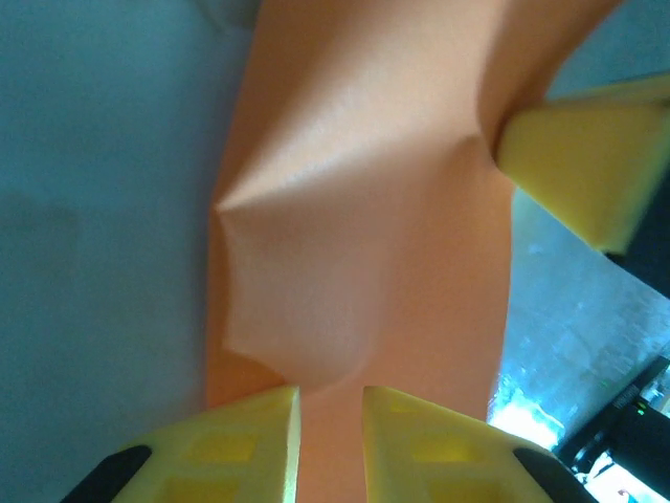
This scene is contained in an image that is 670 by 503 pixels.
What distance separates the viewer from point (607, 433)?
36.6 cm

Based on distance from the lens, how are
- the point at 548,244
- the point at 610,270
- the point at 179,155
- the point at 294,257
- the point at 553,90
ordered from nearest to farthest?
the point at 179,155, the point at 294,257, the point at 553,90, the point at 548,244, the point at 610,270

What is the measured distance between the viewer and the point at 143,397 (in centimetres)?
7.9

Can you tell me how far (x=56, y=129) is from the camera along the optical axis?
54mm

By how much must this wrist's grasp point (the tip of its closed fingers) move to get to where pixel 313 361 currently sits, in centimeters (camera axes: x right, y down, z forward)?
(-0.4, -0.8, 0.7)

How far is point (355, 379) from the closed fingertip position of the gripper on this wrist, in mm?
22

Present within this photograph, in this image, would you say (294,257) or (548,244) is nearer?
(294,257)

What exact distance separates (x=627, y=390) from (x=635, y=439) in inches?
1.74

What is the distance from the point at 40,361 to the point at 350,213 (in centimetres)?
6.2

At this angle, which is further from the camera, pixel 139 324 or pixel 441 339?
pixel 441 339

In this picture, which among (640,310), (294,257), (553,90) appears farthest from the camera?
(640,310)

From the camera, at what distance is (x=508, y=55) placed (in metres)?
0.099

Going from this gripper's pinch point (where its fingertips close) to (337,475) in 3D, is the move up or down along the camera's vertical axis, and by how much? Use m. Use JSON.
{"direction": "down", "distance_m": 0.035}

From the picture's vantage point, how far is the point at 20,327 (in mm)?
61

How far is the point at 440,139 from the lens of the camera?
0.313 feet

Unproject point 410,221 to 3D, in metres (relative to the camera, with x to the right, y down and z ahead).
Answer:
(0.020, -0.008, 0.102)

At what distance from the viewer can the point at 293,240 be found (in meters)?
0.083

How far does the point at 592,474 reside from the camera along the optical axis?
377 mm

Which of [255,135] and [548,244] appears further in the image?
[548,244]

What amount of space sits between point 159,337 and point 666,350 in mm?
528

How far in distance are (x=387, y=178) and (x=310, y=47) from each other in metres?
0.033

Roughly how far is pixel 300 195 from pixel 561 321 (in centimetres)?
17.4

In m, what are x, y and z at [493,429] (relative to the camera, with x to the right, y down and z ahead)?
(0.028, 0.030, 0.070)

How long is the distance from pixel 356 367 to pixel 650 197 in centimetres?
7.7

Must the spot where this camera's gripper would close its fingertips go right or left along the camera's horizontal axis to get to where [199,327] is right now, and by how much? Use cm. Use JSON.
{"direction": "left", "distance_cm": 2.6}

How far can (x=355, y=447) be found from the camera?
129mm

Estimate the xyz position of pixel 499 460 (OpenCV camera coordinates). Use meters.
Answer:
(0.025, 0.030, 0.061)
